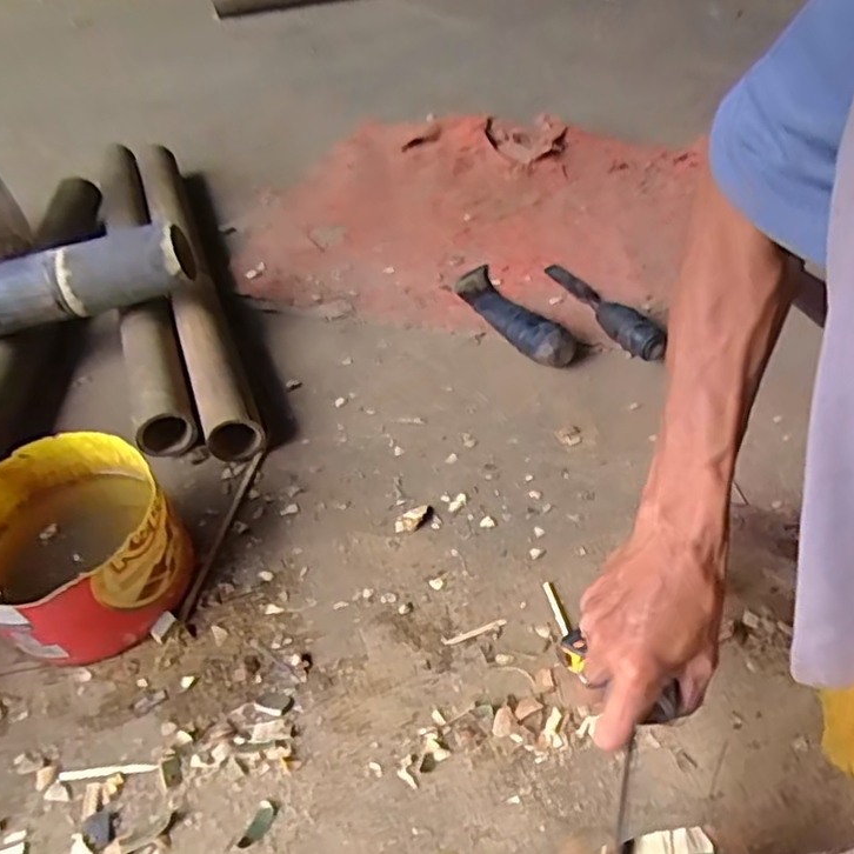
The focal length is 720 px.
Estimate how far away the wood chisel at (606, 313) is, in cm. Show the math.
Edge pixels: (544, 272), (666, 346)
Real size ~ 15.3 cm
Size in the image = sqrt((666 - 544)**2 + (346 - 272)**2) = 143 px
Distance from the camera = focal length * real size / size in the image = 720 * 15.3 / 143 = 77.0 cm
